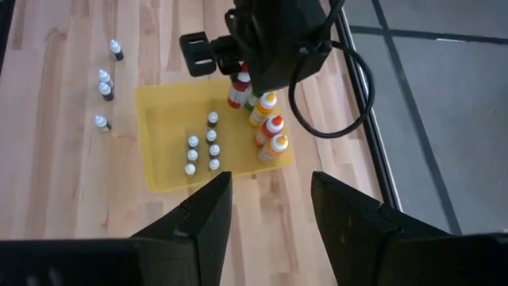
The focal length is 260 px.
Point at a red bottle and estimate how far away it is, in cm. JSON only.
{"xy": [239, 90], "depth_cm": 43.1}
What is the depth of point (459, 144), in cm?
181.0
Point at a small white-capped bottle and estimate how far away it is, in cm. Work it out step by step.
Position in the image: (103, 124)
Edges: (95, 116), (109, 130)
Size in the image = sqrt((109 - 95)^2 + (130 - 116)^2) = 20 px
Actual size: about 3.6 cm
Distance from the camera = focal length * actual size / size in the image = 260 * 3.6 / 20 = 46.8 cm
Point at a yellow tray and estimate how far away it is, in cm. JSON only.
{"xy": [175, 106], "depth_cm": 51.9}
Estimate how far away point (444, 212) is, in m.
1.597
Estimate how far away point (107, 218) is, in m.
0.428
